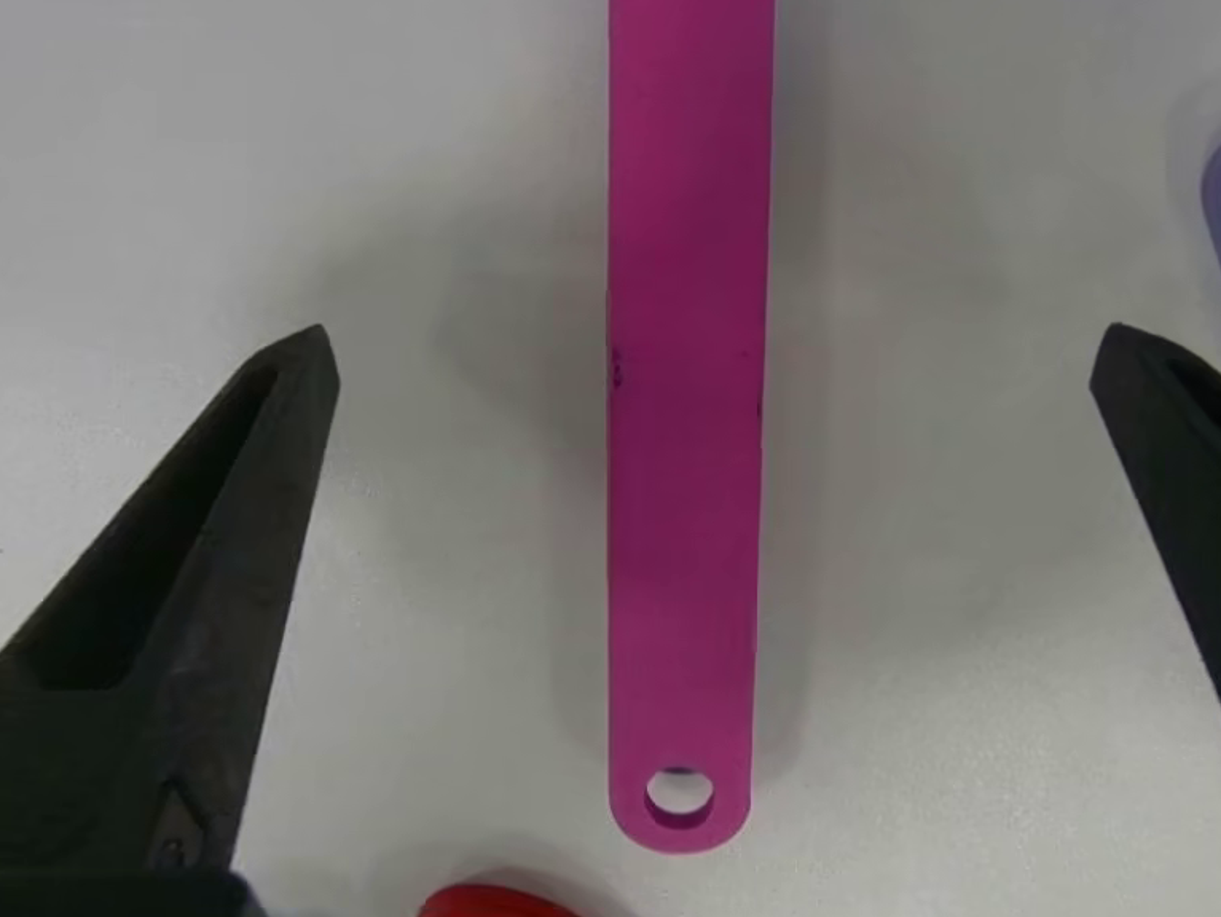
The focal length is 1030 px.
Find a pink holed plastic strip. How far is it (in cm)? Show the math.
Position in the image: (694, 8)
Edges: (610, 344), (763, 347)
Span in the image = √((763 − 610)² + (347 − 344)²) = 153 px
True span ≈ 1.9 cm
Depth = focal length × true span ÷ span in the image = 1030 × 1.9 ÷ 153 = 12.8 cm
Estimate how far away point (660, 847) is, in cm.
14.5
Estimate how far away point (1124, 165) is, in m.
0.14
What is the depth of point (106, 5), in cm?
13.8
